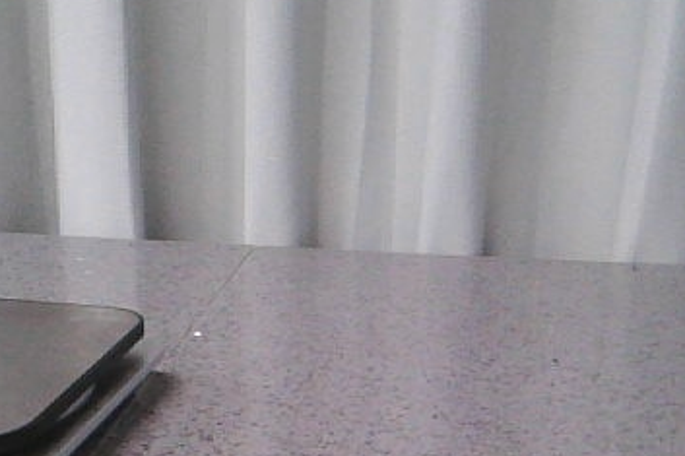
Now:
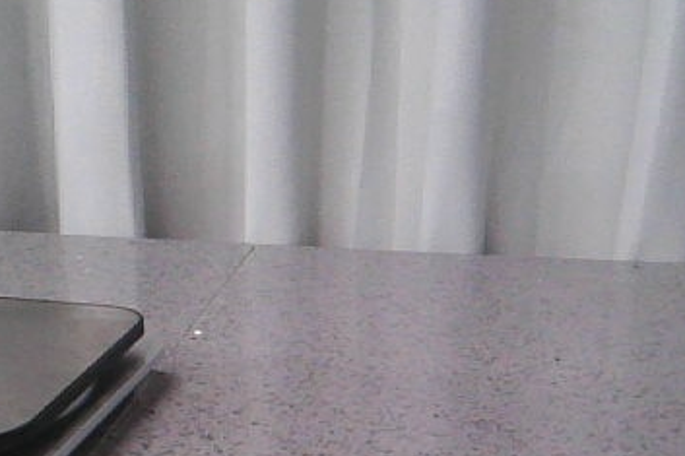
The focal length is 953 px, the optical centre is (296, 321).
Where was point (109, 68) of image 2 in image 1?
[109, 71]
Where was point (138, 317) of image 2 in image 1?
[138, 318]
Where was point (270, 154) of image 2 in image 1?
[270, 156]
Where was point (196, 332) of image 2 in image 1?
[196, 334]
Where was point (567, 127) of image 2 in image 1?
[566, 129]
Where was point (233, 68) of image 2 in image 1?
[233, 71]
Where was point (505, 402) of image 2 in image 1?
[503, 403]
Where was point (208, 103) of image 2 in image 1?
[208, 105]
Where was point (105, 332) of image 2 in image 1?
[106, 334]
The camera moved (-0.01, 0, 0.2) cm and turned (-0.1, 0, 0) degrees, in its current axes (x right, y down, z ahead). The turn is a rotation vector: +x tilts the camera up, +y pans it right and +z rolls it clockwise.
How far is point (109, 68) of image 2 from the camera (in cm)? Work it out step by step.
Match in image 1: (109, 71)
Lens distortion: small
With the camera's turn undone = (109, 71) rotated by (0.1, 0, 0) degrees = (109, 69)
Shift in y = 69 - 68 = 1 px, too small to triangulate
Depth: about 70.4 cm
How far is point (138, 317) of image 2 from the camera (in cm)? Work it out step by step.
Match in image 1: (138, 318)
Lens distortion: small
With the camera's turn undone = (138, 318) rotated by (0.1, 0, 0) degrees = (138, 316)
Shift in y = 316 - 317 = -1 px, too small to triangulate
Depth: about 44.3 cm
